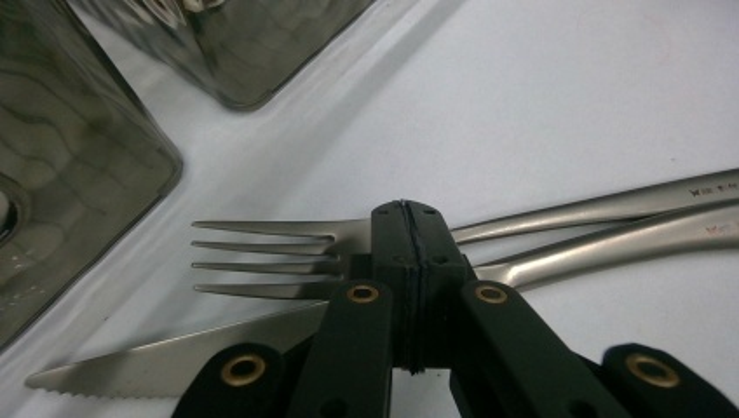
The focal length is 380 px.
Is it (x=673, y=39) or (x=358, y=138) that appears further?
(x=673, y=39)

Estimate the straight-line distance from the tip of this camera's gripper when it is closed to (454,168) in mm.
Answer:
34

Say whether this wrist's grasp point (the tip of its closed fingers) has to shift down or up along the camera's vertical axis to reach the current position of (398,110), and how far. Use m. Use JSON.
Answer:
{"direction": "up", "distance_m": 0.044}

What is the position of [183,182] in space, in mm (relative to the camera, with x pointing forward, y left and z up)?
(124, 61, 9)

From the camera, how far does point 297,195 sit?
12.4 centimetres

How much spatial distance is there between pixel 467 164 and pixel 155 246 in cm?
10.5

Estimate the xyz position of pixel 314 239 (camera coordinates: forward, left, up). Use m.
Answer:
(0.117, 0.017, -0.009)

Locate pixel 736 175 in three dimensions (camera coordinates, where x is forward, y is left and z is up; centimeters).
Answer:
(13.0, -12.7, 1.2)

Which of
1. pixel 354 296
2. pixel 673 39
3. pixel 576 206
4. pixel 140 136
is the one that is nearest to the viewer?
pixel 354 296

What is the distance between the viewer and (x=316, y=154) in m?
0.131

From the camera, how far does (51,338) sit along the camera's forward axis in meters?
0.104

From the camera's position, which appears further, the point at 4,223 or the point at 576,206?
the point at 576,206

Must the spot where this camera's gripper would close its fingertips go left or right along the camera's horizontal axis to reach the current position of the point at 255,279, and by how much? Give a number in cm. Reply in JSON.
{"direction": "left", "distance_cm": 4.4}

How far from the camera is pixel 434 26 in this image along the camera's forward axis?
157 mm

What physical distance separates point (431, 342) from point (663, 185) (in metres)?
0.105

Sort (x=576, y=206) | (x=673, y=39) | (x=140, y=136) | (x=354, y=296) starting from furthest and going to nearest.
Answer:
(x=673, y=39) > (x=576, y=206) > (x=140, y=136) > (x=354, y=296)

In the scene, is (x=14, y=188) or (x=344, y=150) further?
(x=344, y=150)

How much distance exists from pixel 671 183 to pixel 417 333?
0.363 ft

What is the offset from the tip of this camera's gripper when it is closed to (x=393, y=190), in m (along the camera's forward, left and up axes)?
(0.013, 0.002, 0.014)

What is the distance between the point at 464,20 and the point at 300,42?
0.073 metres

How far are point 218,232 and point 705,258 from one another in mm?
156

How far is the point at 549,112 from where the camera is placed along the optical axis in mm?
142

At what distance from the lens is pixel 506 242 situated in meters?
0.121

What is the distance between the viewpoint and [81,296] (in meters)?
0.109

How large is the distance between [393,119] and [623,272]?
0.298 feet

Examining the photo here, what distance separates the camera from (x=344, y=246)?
0.106 metres

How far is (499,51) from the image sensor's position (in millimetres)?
153
